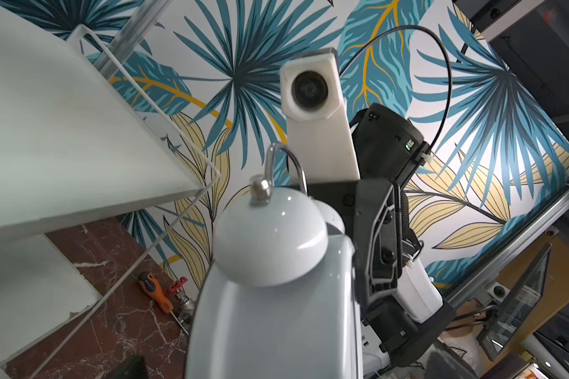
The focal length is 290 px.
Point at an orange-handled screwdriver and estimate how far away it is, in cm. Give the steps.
Location: (148, 284)
Opposite edges: (139, 274), (172, 308)
Size in pixels = sqrt((172 - 139)^2 + (308 - 274)^2) = 47 px
Actual size: about 10.2 cm
Distance from the camera = focal length * actual size / size in pixels = 290 * 10.2 / 47 = 62.9 cm
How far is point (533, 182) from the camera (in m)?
0.713
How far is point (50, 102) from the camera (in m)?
0.189
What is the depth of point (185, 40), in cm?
73.2
